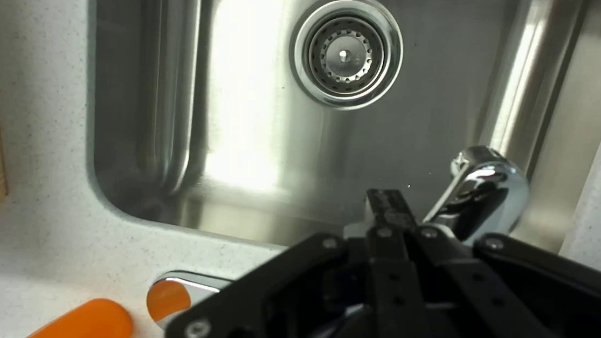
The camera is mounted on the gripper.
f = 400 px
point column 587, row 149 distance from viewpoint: 35.6 cm.
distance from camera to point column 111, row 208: 33.1 cm.
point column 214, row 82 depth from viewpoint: 44.1 cm.
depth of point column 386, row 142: 44.4 cm.
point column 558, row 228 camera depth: 32.6 cm.
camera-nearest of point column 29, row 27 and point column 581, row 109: Point column 29, row 27.
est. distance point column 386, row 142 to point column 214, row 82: 20.4 cm.
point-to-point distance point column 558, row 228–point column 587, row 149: 8.7 cm.
